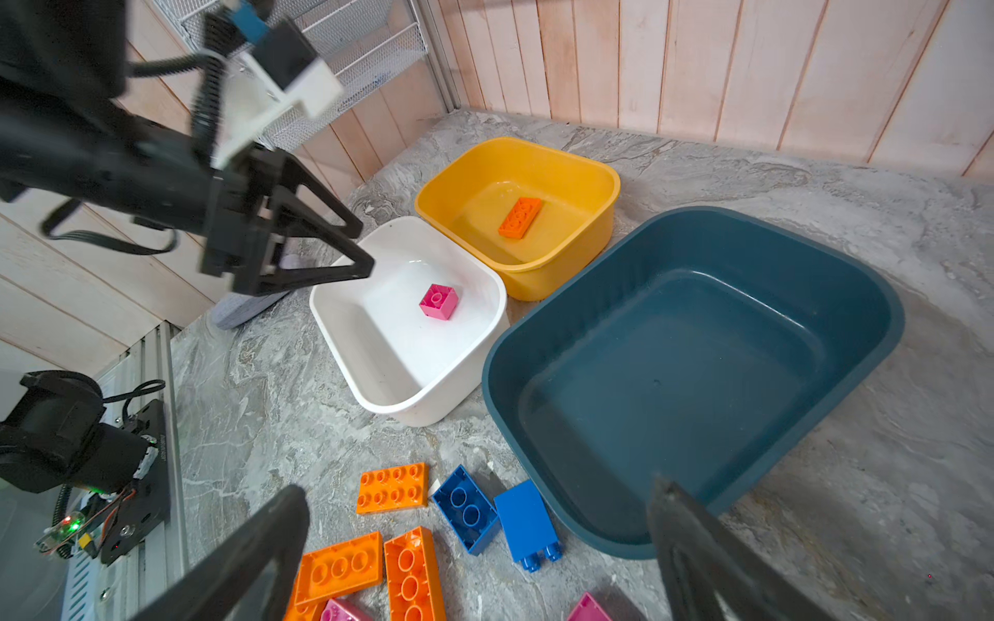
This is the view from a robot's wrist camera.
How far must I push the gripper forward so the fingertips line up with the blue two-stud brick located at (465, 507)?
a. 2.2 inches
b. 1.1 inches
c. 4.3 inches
c
